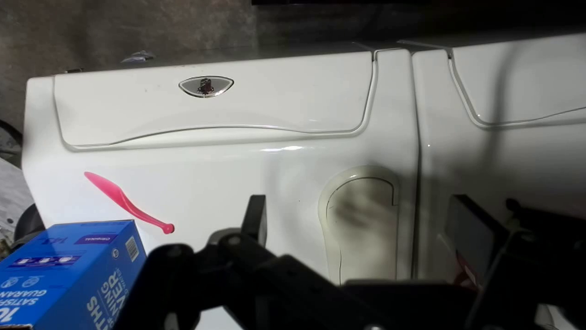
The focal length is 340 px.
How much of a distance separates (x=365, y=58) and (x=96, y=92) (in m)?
0.438

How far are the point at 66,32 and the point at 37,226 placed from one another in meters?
1.000

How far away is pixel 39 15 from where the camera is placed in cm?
132.7

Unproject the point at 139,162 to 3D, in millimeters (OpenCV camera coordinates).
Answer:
(-261, -4, 574)

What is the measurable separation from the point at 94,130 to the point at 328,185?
0.401 metres

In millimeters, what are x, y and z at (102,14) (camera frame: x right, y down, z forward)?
(-734, -578, 1307)

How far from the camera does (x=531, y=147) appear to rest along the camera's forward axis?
0.513 meters

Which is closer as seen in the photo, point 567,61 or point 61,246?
point 567,61

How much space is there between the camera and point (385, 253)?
1.929ft

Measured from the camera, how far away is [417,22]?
4.061 ft

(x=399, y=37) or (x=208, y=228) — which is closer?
(x=208, y=228)

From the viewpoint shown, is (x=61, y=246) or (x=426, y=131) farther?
(x=61, y=246)

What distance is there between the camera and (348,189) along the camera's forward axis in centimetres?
54.8

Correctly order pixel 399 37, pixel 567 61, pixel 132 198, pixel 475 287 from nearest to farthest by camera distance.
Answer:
pixel 567 61, pixel 475 287, pixel 132 198, pixel 399 37

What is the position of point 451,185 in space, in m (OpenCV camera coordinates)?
(0.257, 0.033, 0.545)

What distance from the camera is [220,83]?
53.4 cm

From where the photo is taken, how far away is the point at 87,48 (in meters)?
1.357

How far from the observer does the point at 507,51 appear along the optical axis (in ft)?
1.585

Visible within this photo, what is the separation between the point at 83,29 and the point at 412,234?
1.431m

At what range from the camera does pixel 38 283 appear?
0.473 meters

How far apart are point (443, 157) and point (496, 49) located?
0.170 m

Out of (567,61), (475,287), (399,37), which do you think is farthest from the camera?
(399,37)

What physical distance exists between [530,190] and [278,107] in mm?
423
